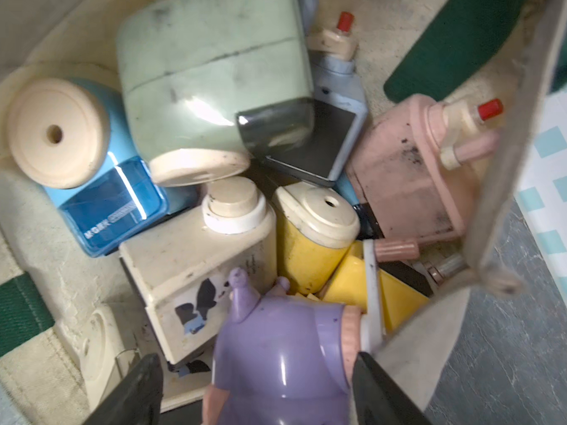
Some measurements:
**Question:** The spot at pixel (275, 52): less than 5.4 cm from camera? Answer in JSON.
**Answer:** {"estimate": false}

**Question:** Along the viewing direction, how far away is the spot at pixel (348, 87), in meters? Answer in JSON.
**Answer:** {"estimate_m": 0.178}

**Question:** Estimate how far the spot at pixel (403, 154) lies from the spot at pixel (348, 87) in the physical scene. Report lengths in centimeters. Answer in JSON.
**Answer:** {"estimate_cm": 5.1}

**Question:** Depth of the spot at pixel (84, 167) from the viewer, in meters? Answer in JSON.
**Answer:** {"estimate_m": 0.125}

